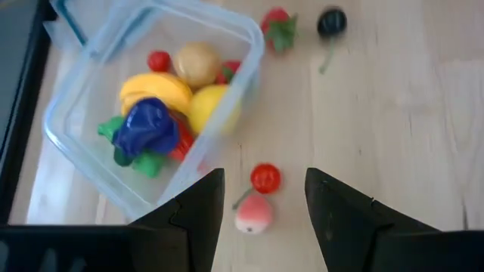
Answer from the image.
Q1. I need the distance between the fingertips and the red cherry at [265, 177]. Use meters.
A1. 0.090

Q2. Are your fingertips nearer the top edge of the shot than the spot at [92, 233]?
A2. yes

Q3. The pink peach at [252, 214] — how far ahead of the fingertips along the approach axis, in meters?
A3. 0.061

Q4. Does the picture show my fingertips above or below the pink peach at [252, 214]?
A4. above

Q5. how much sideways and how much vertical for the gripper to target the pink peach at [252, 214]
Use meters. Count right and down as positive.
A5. [-0.004, +0.065]

